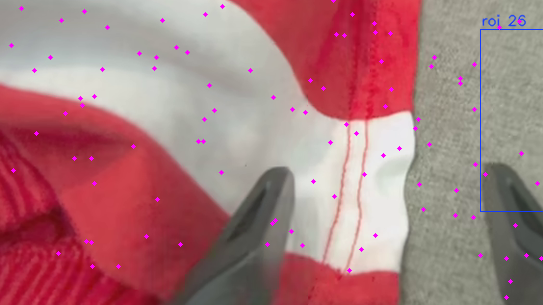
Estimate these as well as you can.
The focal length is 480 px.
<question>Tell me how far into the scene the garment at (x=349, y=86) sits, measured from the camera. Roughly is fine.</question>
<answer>approximately 12cm</answer>
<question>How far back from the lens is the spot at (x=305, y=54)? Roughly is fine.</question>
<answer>approximately 11cm</answer>
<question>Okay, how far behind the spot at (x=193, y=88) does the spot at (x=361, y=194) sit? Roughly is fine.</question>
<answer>approximately 2cm</answer>
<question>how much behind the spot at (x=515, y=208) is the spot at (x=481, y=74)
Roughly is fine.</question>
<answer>approximately 3cm</answer>
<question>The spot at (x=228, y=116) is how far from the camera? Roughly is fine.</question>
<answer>approximately 10cm</answer>
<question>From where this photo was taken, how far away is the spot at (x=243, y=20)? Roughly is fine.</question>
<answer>approximately 9cm</answer>
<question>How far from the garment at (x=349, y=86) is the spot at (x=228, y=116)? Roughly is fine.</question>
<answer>approximately 4cm</answer>
